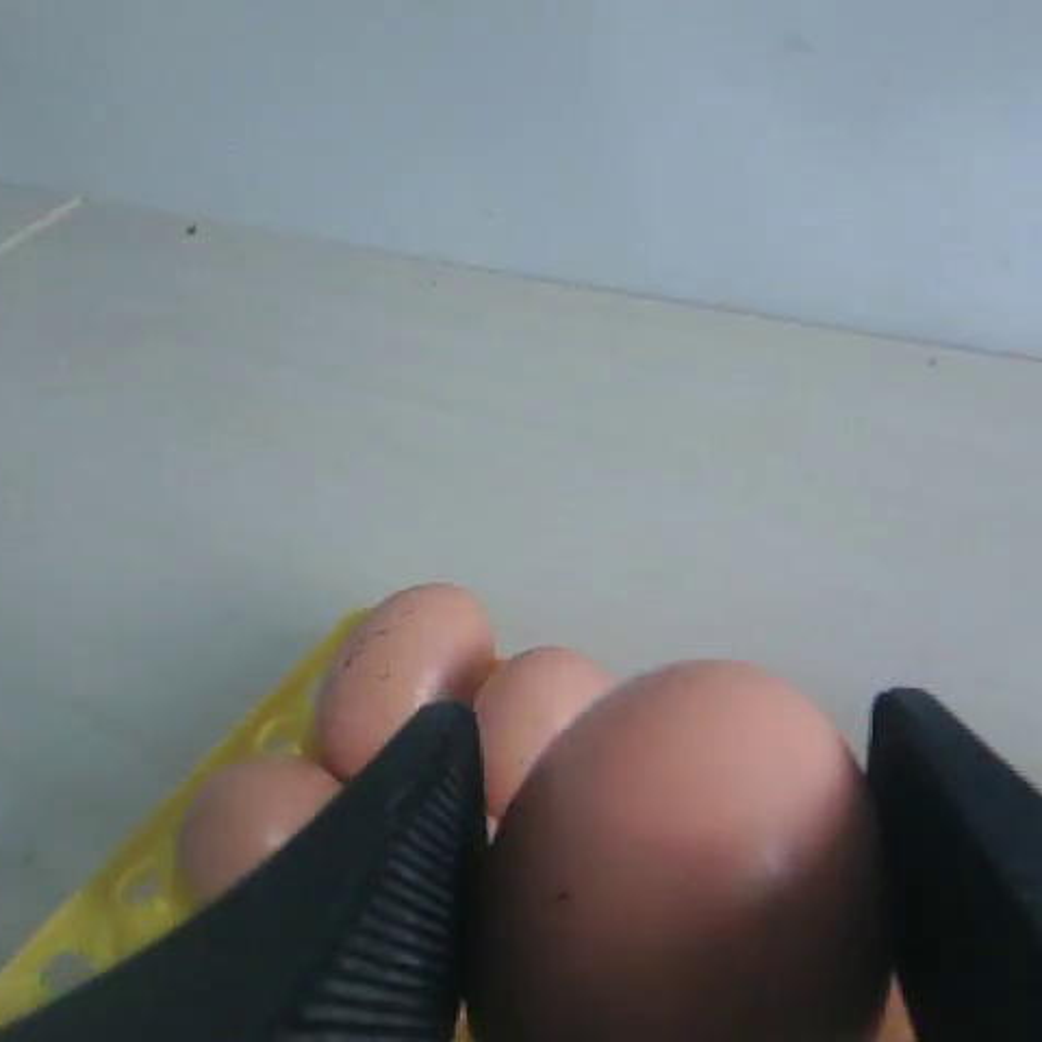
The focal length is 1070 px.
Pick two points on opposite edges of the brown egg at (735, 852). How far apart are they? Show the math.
Real size: about 3.7 cm
Endpoints: (489, 852), (880, 852)
Size in pixels = 880 - 489 = 391 px
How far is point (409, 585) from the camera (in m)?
0.386
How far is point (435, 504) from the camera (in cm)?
41.6
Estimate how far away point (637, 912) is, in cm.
8.9
